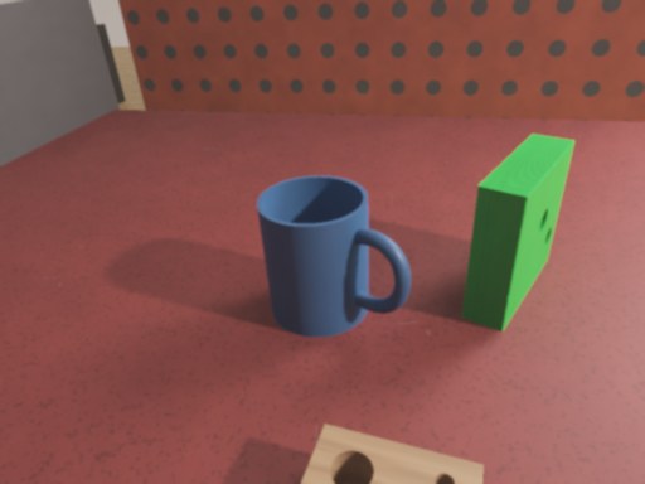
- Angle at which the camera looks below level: 32 degrees
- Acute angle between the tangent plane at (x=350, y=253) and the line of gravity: 0 degrees
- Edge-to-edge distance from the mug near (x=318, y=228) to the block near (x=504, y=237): 4.5 cm
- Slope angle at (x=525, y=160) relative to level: 0 degrees
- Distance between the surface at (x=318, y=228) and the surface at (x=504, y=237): 11.0 cm
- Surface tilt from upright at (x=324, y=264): 0 degrees
